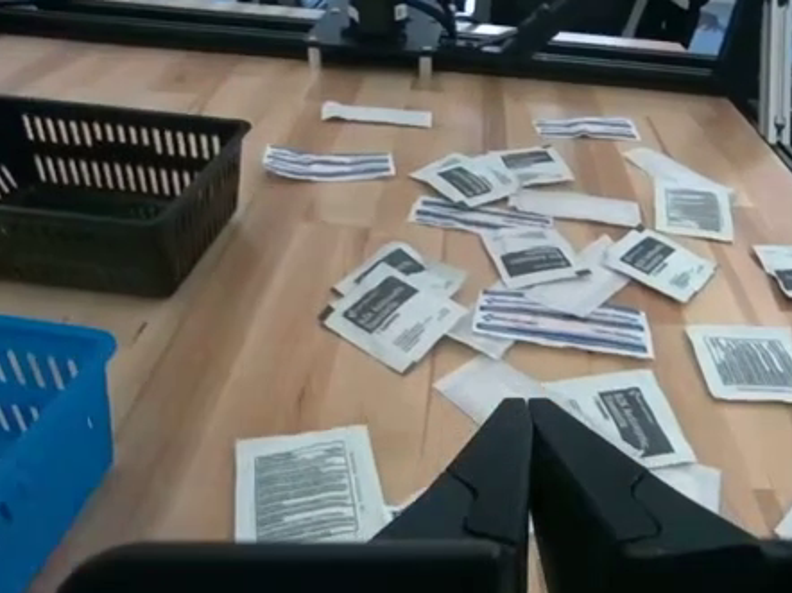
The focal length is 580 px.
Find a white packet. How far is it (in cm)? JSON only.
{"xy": [307, 486], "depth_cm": 21.3}
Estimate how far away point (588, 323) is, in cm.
29.7
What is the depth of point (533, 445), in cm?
8.6
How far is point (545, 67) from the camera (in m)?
0.572
